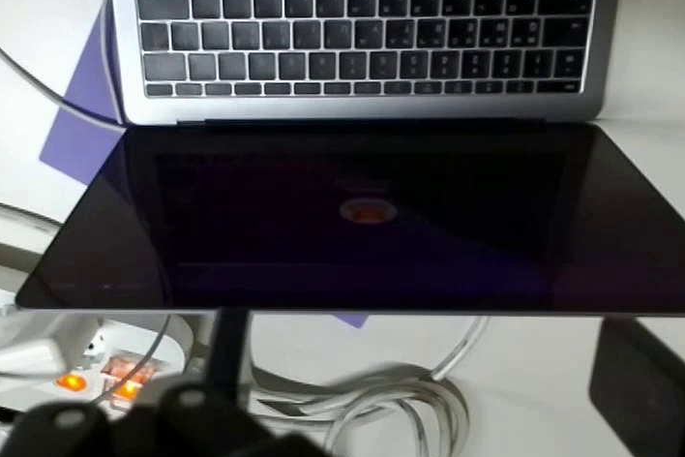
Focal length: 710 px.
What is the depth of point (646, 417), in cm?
13.9
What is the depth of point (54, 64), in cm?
46.1
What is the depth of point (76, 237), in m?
0.341
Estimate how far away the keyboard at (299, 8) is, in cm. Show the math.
Actual size ≈ 27.4 cm
Edge pixels: (137, 12), (592, 3)
Apparent size = √((592 - 137)² + (12 - 3)²) = 455 px
Distance = focal length × actual size / apparent size = 710 × 27.4 / 455 = 42.8 cm
